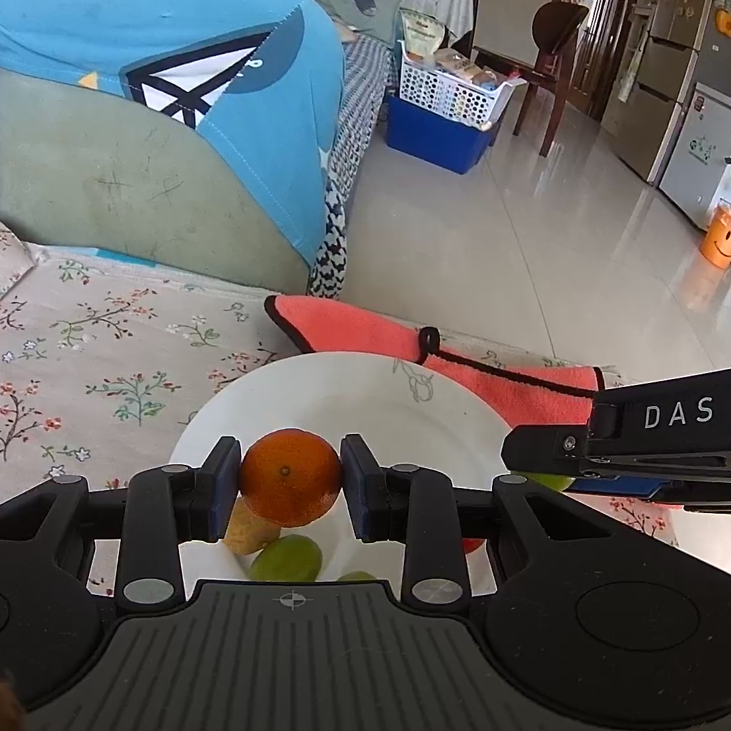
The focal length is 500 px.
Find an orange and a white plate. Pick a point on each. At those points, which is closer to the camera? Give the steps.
Orange: pixel (292, 473), depth ≈ 13.2 cm
White plate: pixel (409, 413), depth ≈ 28.8 cm
Comparison: 13.2 < 28.8
Answer: orange
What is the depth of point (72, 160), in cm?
36.2
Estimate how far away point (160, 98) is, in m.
0.318
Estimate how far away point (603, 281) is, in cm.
121.3
